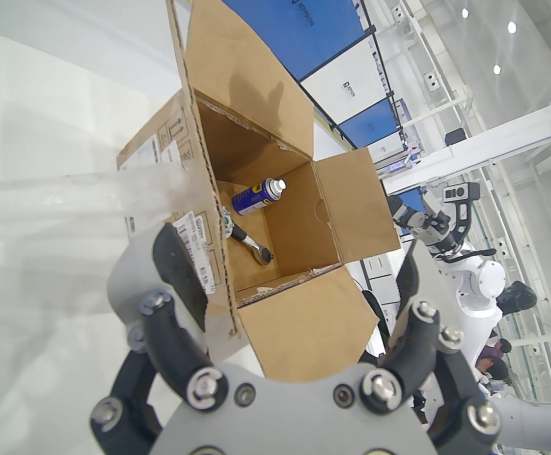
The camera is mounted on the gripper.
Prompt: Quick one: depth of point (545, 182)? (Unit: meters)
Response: approx. 4.31m

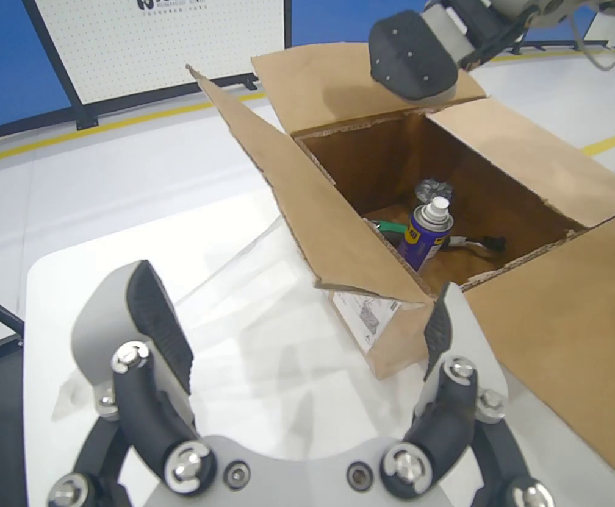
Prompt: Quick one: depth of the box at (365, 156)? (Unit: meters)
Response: approx. 0.39m

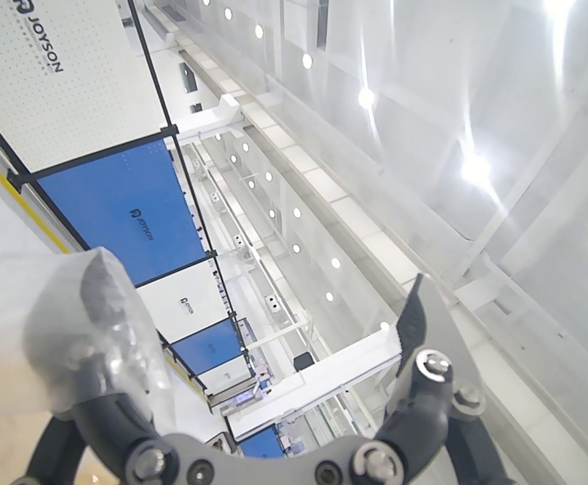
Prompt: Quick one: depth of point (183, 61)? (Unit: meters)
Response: approx. 9.30m

